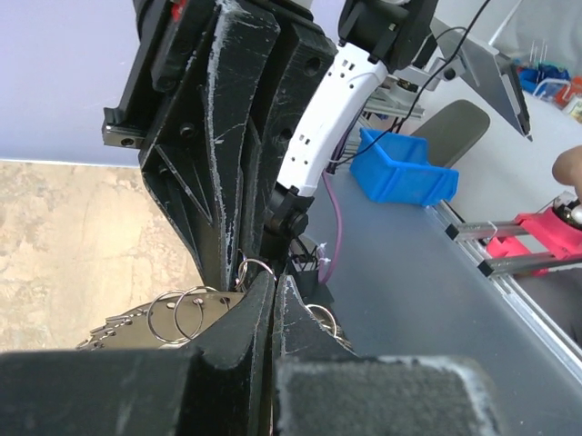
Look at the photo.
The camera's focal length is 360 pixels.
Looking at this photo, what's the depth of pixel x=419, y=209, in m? 0.873m
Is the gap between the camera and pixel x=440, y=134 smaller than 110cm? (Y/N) N
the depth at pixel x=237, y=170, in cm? 15.0cm
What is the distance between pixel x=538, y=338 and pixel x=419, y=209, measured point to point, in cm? 36.4cm
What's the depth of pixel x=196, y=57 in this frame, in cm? 13.4cm
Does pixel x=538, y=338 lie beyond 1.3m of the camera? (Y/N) N
